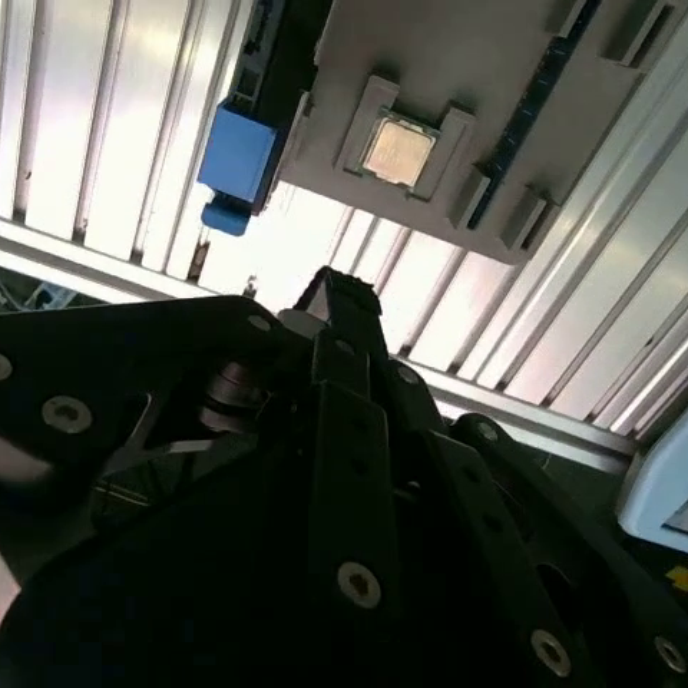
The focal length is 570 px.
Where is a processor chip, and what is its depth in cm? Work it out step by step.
Location: (402, 144)
Opposite edges: (386, 181), (410, 123)
Size in the image = √((410 − 386)² + (181 − 123)²) = 63 px
Physical size ≈ 3.4 cm
Distance = focal length × physical size / size in the image = 570 × 3.4 / 63 = 30.8 cm
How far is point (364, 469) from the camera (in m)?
0.084
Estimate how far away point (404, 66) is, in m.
0.309
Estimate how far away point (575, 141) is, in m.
0.328
